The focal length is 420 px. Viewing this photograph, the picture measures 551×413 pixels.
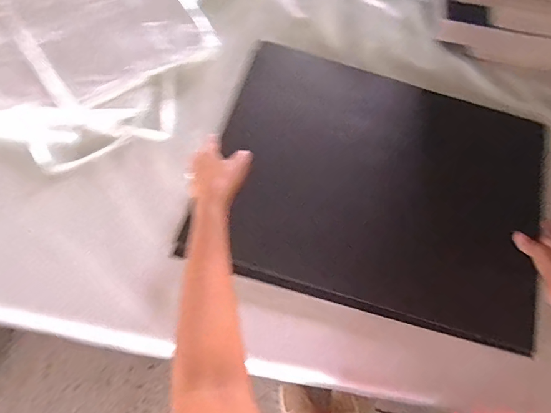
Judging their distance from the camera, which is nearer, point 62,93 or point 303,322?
point 303,322

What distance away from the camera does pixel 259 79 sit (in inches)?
26.49

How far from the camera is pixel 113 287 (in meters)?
0.56

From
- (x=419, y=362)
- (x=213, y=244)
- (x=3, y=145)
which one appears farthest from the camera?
(x=3, y=145)

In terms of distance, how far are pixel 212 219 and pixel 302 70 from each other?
344mm

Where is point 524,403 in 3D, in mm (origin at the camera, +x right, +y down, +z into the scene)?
(309, 245, 504)

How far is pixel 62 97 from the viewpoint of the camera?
0.62m

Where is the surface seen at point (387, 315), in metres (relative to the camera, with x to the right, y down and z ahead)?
(0.149, 0.145, 0.552)

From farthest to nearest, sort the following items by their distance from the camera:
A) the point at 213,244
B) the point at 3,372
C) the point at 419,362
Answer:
the point at 3,372, the point at 419,362, the point at 213,244

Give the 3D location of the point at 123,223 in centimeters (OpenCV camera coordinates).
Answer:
(-21.1, 2.3, 59.9)

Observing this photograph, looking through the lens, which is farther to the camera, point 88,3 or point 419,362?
point 88,3

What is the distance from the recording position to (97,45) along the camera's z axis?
25.54 inches

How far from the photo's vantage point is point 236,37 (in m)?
0.71

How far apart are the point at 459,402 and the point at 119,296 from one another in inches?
17.80

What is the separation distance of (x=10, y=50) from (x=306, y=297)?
1.814 feet

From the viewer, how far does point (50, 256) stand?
56.8 centimetres

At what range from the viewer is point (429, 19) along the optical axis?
732 millimetres

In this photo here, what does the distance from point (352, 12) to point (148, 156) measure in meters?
0.44

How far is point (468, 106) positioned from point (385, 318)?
15.06 inches

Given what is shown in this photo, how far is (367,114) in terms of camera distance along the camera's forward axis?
663mm

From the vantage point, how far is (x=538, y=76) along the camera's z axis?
0.71m

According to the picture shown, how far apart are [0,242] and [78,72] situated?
0.858 ft

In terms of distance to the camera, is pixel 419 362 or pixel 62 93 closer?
pixel 419 362
